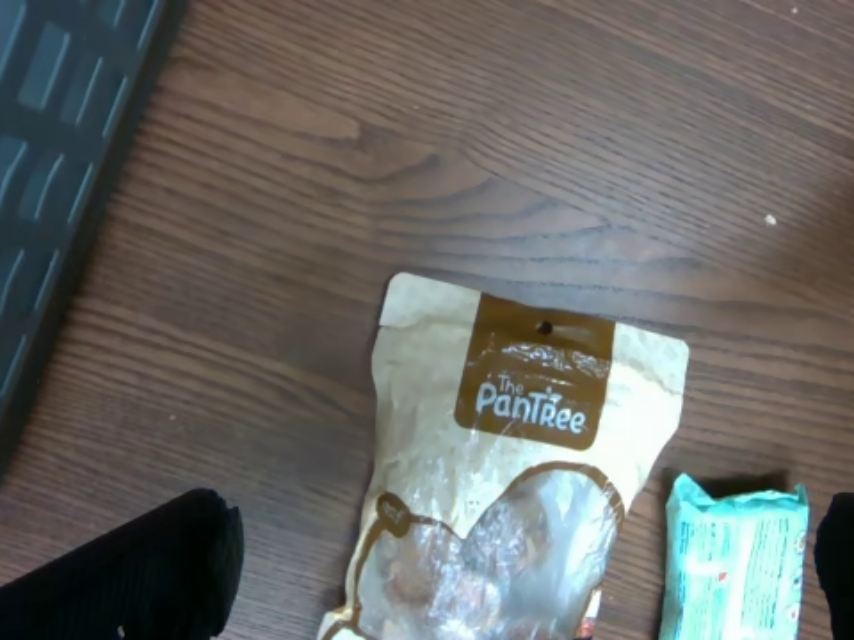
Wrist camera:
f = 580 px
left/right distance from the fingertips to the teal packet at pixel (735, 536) Right 11.3 cm.
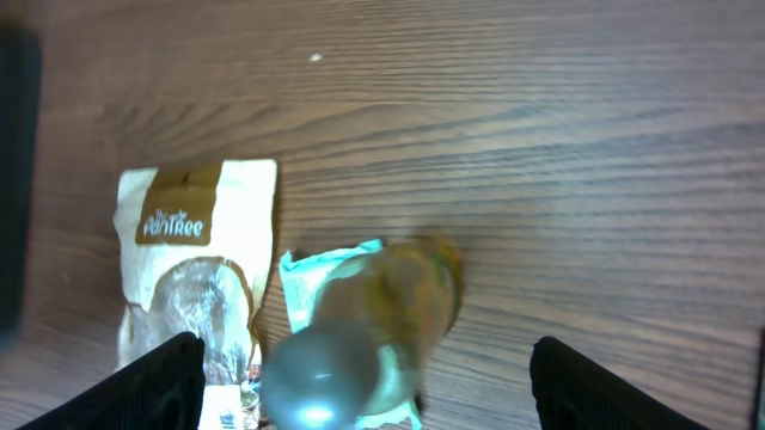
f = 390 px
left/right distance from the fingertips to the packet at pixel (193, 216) Left 13.8 cm.
